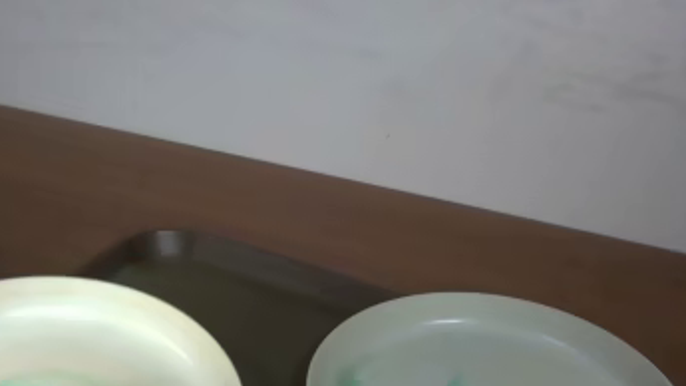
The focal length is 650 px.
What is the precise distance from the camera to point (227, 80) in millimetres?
623

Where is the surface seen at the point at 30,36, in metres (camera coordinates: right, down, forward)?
(-0.323, -0.161, 0.646)

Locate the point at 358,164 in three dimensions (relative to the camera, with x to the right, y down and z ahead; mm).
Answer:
(14, -27, 633)

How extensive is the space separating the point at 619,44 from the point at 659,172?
0.119 meters

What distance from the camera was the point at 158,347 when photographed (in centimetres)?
34.1

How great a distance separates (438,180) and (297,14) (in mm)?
201

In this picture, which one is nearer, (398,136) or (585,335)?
(585,335)

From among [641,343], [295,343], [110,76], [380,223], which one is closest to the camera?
[295,343]

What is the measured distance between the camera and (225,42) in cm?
60.8

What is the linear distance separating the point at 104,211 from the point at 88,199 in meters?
0.025

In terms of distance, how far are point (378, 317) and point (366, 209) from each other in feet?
0.652

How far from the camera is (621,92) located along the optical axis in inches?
22.18

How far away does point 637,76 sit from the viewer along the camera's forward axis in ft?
1.825

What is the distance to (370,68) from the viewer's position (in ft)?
1.943

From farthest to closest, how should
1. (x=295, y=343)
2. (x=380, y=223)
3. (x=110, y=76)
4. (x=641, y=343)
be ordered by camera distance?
(x=110, y=76) > (x=380, y=223) > (x=641, y=343) > (x=295, y=343)

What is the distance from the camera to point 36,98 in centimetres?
67.4

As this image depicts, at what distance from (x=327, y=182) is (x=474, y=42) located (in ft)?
0.599

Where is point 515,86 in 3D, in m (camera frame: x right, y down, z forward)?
(0.147, -0.091, 0.576)

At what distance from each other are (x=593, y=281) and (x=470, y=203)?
0.138 metres

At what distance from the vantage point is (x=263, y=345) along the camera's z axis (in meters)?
0.384

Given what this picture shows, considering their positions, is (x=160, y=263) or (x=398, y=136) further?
(x=398, y=136)

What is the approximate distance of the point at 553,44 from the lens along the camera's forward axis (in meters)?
0.558

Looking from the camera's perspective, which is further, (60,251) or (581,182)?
(581,182)
